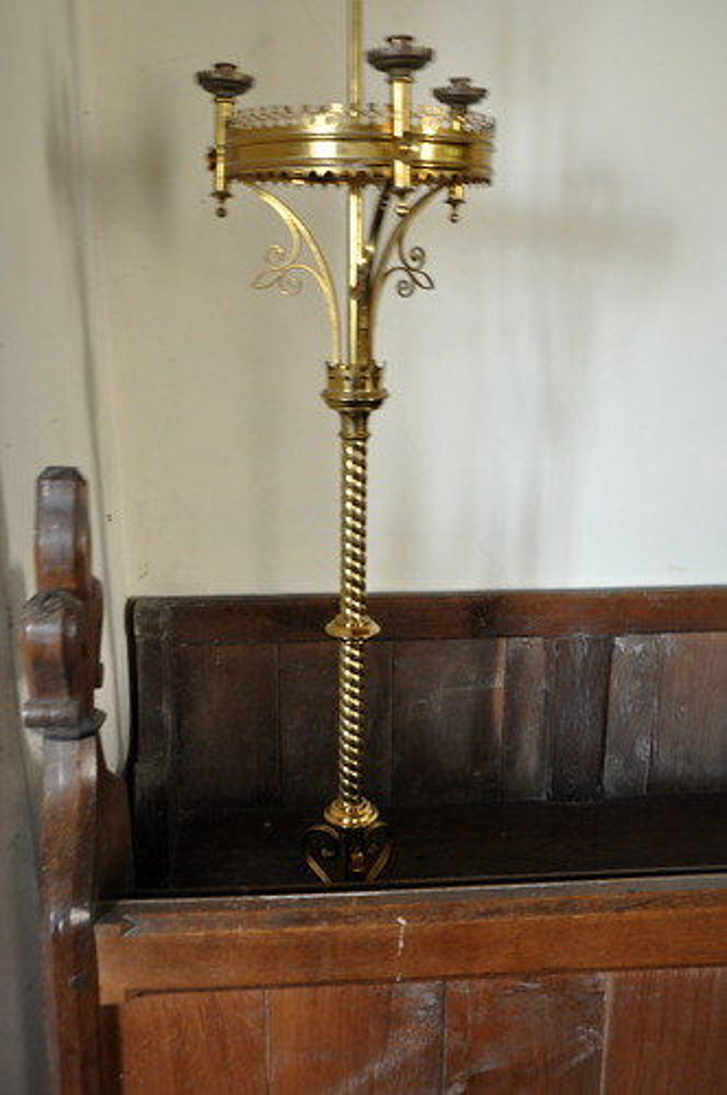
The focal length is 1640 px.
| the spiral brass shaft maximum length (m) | 0.78 |
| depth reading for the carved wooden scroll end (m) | 2.07 |
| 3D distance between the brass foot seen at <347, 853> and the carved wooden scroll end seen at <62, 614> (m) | 0.98 |
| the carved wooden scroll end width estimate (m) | 0.10 |
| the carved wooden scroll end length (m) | 0.34 |
